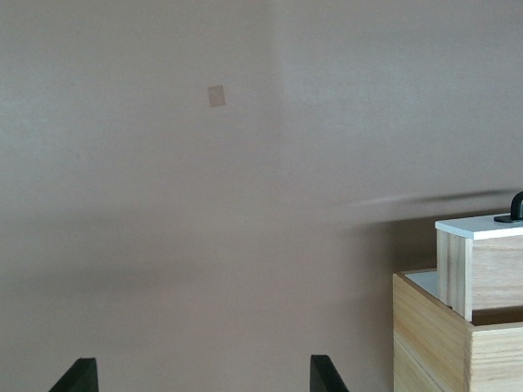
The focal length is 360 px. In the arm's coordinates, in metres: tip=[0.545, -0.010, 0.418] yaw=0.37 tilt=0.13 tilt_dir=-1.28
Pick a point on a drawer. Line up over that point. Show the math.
Drawer: at (487, 269)
Going straight down, the gripper lands at: (224, 207)
Offset right in the image ~ 0.333 m
Offset up in the image ~ -0.062 m
Image right, in the arm's axes = (cos(yaw), sin(yaw)) = (cos(0.37), sin(0.37)) = (0.932, 0.362)
Image up, in the arm's axes = (-sin(yaw), cos(yaw)) = (-0.362, 0.932)
Move = offset right * image right + offset up * image up = 0.333 * (0.932, 0.362) + (-0.062) * (-0.362, 0.932) = (0.333, 0.063) m
Goal = tip + move = (0.545, -0.010) + (0.333, 0.063) = (0.878, 0.053) m
Length of the move = sqrt(0.333**2 + 0.063**2) = 0.339 m
Lined up before the move (within 0.02 m)? 0.339 >= 0.02, so no
